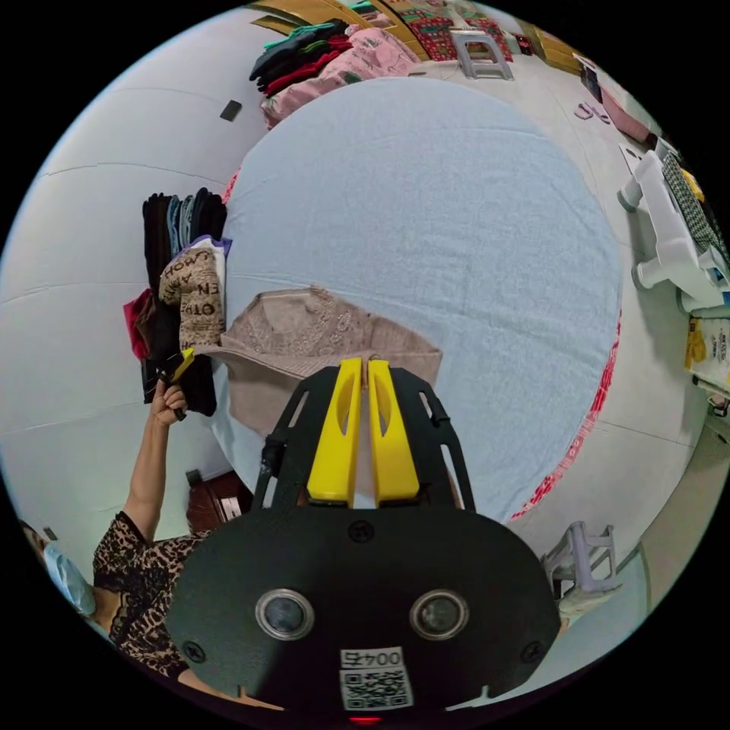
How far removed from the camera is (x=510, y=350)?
19.5cm

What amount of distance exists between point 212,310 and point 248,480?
0.536 metres

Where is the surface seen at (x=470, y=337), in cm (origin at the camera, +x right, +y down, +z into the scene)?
(11.5, -3.6, 21.6)

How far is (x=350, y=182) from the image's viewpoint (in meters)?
0.262

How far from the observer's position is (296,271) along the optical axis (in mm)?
336

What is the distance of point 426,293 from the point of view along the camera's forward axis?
0.230m

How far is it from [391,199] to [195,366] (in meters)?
0.702

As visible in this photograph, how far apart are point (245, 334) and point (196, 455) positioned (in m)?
0.906

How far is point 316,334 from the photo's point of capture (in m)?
0.322

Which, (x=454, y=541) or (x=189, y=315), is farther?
(x=189, y=315)

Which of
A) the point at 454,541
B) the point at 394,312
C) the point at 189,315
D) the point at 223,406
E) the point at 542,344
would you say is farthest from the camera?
the point at 223,406

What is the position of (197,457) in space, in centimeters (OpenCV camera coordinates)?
(-87.8, 45.7, 83.3)

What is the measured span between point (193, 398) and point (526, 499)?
863 mm

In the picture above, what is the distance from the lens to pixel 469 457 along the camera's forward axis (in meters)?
0.233

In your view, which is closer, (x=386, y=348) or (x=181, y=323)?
(x=386, y=348)

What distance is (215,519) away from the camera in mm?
806

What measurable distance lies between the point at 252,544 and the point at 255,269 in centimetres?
50.7

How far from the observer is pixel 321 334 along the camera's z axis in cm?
31.7

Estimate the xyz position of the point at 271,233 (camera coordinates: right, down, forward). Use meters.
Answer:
(-0.201, -0.288, 0.370)

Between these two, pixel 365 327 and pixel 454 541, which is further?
pixel 365 327

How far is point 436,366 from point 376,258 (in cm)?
16.1

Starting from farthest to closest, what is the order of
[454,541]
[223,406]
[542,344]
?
[223,406], [542,344], [454,541]

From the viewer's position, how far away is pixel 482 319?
20.6cm
